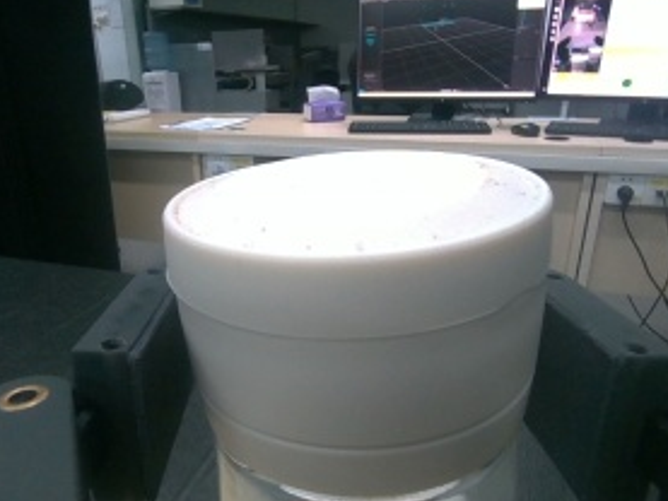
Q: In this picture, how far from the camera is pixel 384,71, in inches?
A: 71.6
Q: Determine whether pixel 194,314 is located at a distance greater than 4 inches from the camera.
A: No.
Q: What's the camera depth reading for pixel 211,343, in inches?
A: 2.8
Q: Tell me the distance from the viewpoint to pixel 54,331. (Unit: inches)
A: 11.7
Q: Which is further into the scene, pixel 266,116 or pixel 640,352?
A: pixel 266,116
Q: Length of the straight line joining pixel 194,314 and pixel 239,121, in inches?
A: 80.3
